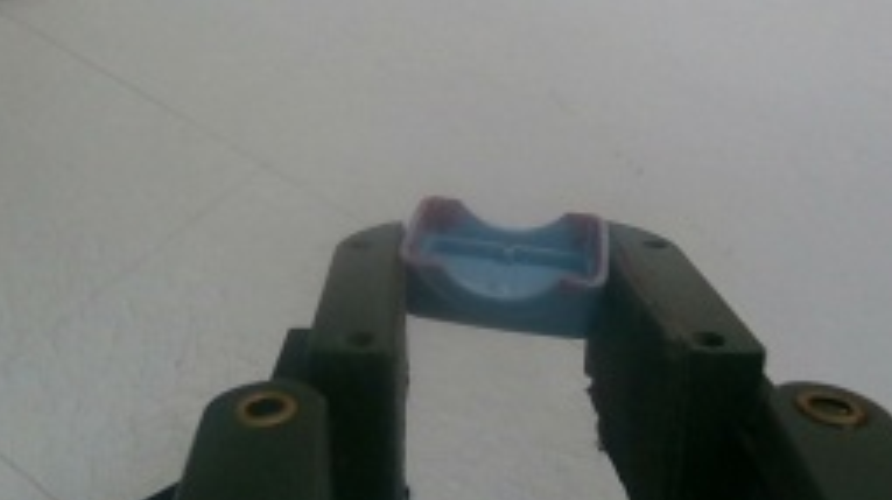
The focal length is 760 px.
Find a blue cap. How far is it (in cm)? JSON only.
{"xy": [505, 260], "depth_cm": 8.3}
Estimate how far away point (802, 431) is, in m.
0.06
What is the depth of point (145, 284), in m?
0.17
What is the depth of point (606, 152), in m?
0.23
